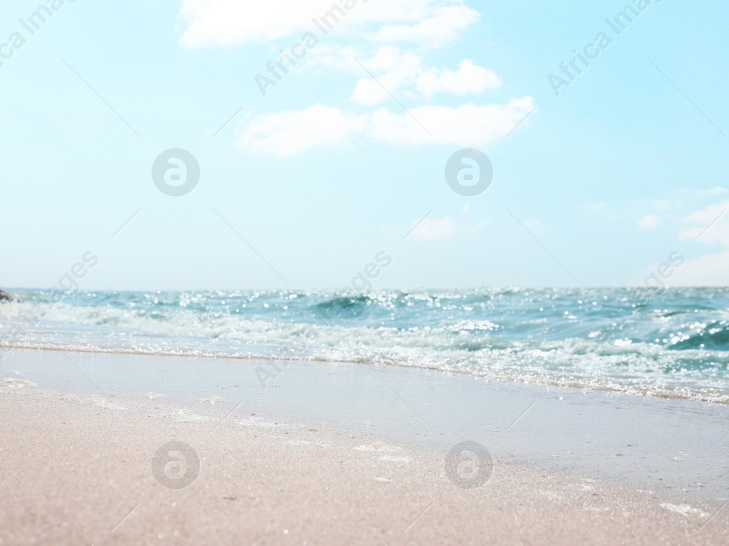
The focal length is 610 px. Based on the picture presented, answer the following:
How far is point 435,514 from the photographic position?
7.93 ft

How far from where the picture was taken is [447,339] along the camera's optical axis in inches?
486

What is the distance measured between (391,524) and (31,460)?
1650 millimetres

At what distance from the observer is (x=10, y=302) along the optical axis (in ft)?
84.1

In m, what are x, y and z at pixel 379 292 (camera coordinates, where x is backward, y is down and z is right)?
(-38.26, 1.31, 0.89)

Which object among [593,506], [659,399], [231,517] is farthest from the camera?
[659,399]

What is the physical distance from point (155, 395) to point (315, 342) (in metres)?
6.84

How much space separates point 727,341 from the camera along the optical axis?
39.9 feet

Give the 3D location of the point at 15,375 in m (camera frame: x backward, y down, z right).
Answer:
(-5.42, 0.96, -3.27)

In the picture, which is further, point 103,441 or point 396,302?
point 396,302

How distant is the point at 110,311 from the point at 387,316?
9.71 meters

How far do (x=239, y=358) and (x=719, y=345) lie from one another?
9097 mm

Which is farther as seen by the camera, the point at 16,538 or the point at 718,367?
the point at 718,367

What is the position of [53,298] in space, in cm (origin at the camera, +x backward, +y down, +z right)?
(-3899, 176, -2058)

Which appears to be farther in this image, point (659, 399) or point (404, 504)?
point (659, 399)

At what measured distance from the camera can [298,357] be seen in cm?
874

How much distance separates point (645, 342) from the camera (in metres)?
12.5

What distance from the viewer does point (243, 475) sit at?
2713 mm

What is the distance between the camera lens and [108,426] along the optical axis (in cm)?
351

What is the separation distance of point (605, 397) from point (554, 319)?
10.6 m

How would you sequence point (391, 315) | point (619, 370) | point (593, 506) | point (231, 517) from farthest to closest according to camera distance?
point (391, 315) > point (619, 370) > point (593, 506) > point (231, 517)

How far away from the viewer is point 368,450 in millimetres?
3459

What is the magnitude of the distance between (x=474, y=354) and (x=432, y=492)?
755 cm
